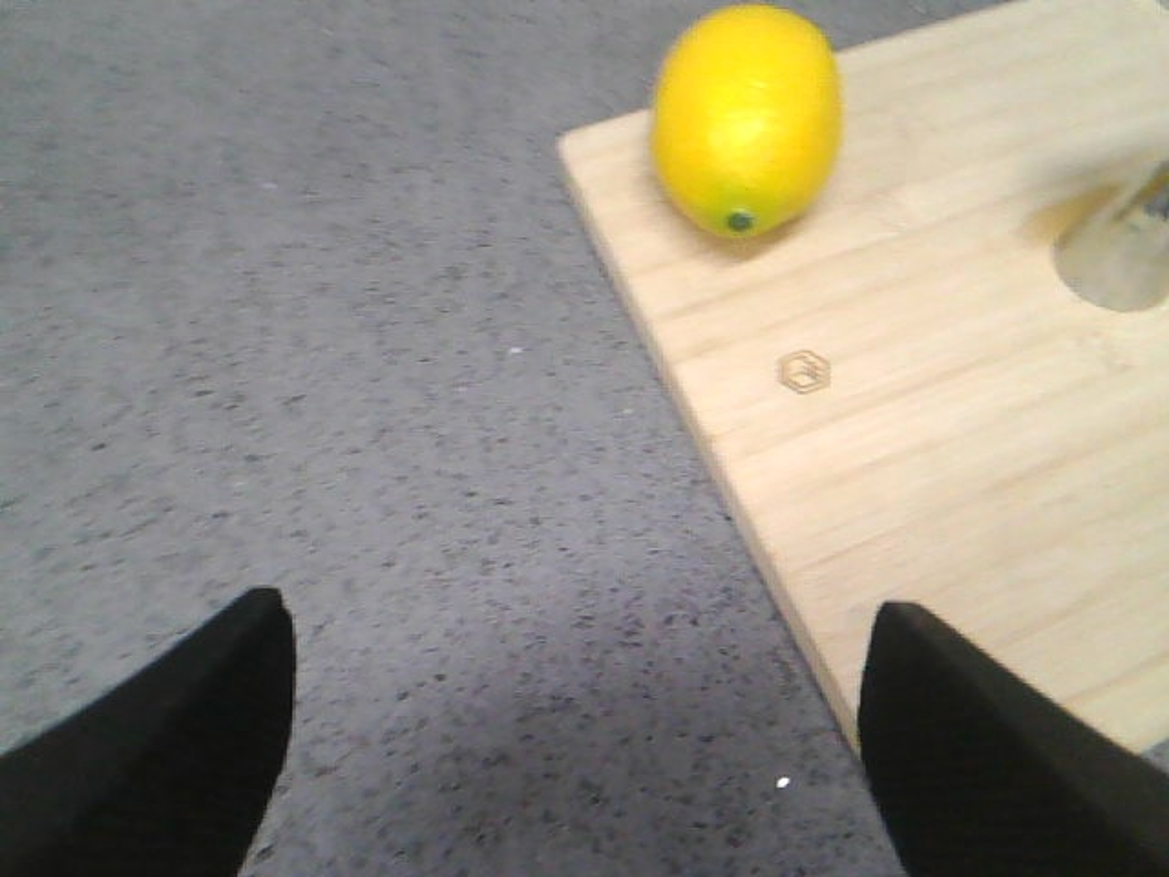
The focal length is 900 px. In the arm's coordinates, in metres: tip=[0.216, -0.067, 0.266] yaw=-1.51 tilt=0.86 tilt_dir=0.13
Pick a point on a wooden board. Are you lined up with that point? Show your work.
Wooden board: at (972, 470)
Going straight down, the gripper lands at: (602, 790)
Offset right in the image ≈ 0.116 m
Offset up in the image ≈ 0.093 m
Image right, in the arm's axes = (cos(yaw), sin(yaw)) = (cos(-1.51), sin(-1.51)) = (0.061, -0.998)
Image up, in the arm's axes = (-sin(yaw), cos(yaw)) = (0.998, 0.061)
Move = offset right × image right + offset up × image up = 0.116 × (0.061, -0.998) + 0.093 × (0.998, 0.061) = (0.100, -0.110) m
New position = tip + move = (0.216, -0.067) + (0.100, -0.110) = (0.316, -0.177) m
Distance to move = √(0.100² + (-0.110)²) = 0.149 m
Lined up (within 0.02 m)? 0.149 ≥ 0.02, so no
